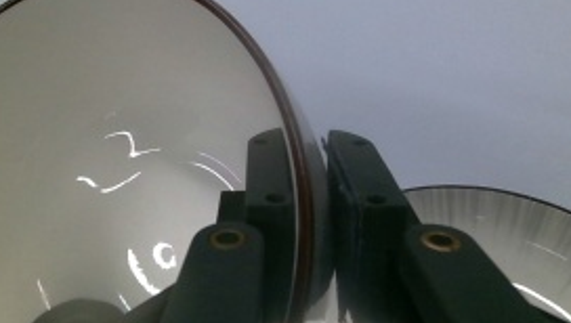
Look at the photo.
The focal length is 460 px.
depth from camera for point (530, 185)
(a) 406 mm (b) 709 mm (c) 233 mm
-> c
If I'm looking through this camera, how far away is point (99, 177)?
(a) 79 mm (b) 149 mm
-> b
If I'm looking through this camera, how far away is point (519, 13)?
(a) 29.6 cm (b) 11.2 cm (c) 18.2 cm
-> a
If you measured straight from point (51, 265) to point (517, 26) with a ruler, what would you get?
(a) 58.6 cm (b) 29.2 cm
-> b
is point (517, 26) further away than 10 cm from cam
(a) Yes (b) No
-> a
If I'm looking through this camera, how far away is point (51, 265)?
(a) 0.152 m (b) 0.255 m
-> a
